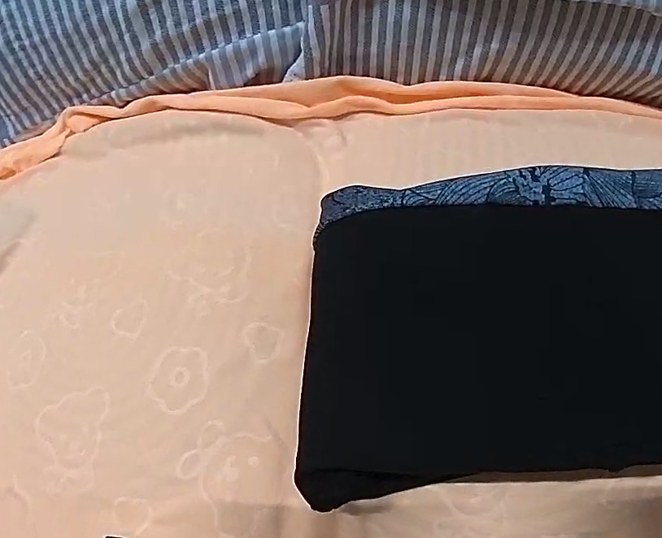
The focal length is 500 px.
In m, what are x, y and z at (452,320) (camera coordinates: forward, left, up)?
(0.288, -0.071, -0.029)

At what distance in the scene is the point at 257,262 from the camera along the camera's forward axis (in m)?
0.396

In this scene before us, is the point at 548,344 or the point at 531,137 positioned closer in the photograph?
the point at 548,344

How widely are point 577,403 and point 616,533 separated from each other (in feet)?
0.328

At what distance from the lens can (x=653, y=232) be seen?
26.7 centimetres

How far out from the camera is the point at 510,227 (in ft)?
0.976

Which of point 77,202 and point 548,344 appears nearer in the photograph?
point 548,344

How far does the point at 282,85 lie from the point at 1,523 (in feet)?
1.479

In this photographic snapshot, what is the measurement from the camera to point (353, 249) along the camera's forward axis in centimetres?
32.7

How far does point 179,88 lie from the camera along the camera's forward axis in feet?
1.555

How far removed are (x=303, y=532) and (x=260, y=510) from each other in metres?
0.033

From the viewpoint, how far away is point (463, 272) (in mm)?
297

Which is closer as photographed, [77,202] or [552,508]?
[552,508]

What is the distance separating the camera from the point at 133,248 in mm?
414

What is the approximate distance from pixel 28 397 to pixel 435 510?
0.330m

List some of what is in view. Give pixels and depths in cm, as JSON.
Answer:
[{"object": "peach cover", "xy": [116, 363], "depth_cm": 36.2}]

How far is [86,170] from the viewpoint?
1.534ft

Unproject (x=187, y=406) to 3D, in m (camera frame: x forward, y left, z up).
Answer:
(0.341, 0.103, -0.095)
